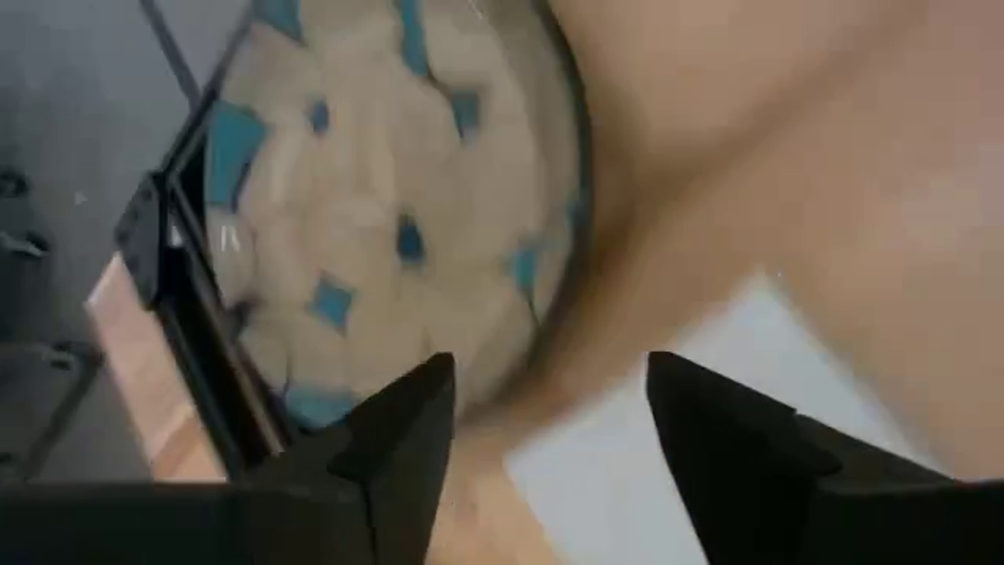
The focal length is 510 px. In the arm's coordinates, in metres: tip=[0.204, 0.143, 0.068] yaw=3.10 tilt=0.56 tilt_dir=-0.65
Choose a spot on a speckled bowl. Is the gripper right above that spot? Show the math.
Speckled bowl: pixel (378, 206)
Going straight down, the gripper lands at: (639, 333)
Error right in the picture: about -0.123 m
Error up in the picture: about 0.053 m
Picture right, in the arm's axes = (cos(yaw), sin(yaw)) = (cos(3.10), sin(3.10)) = (-0.999, 0.042)
Picture up, in the arm's axes = (-sin(yaw), cos(yaw)) = (-0.042, -0.999)
Move = error right * picture right + error up * picture up = -0.123 * (-0.999, 0.042) + 0.053 * (-0.042, -0.999) = (0.121, -0.058) m
New position = tip + move = (0.204, 0.143) + (0.121, -0.058) = (0.325, 0.085) m
Distance to move = sqrt(0.121^2 + (-0.058)^2) = 0.134 m
Lined up (within 0.02 m)? 0.134 >= 0.02, so no
